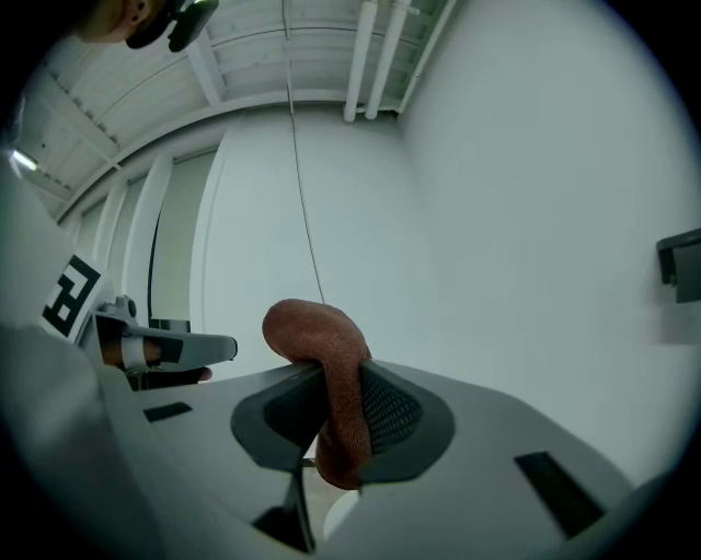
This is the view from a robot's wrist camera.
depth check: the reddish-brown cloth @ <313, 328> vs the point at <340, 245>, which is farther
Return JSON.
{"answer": "point at <340, 245>"}
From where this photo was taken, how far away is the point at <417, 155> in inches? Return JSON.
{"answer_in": 39.1}
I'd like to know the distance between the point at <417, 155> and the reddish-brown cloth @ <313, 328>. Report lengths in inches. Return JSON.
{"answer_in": 54.8}
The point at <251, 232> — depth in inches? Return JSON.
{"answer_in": 34.8}
